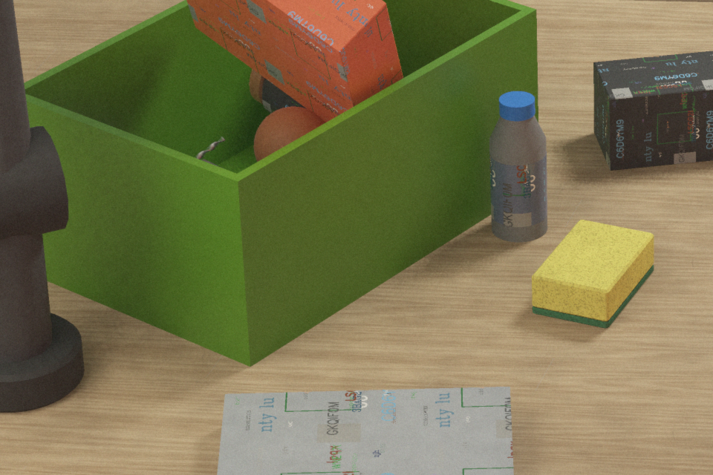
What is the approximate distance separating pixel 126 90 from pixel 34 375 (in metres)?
0.333

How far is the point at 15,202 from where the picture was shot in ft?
8.359

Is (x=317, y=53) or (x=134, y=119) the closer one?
(x=317, y=53)

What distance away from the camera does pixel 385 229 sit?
108.50 inches

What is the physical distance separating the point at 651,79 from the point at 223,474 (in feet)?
2.134

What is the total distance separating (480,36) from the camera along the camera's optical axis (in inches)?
109.84

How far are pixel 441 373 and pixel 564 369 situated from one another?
9.8 centimetres

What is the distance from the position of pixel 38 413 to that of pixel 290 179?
272 millimetres

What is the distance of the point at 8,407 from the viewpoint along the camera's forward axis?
2616 mm

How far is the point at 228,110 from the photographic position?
9.692ft

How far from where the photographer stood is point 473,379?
2638 millimetres

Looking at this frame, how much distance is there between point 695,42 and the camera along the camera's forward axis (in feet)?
10.321

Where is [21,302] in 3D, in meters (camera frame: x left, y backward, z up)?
(0.262, -2.600, -0.051)

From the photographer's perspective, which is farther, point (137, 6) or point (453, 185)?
point (137, 6)

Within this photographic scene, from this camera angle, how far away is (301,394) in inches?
101.56

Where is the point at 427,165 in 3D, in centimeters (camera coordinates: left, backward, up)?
(-5.9, -277.6, 6.0)

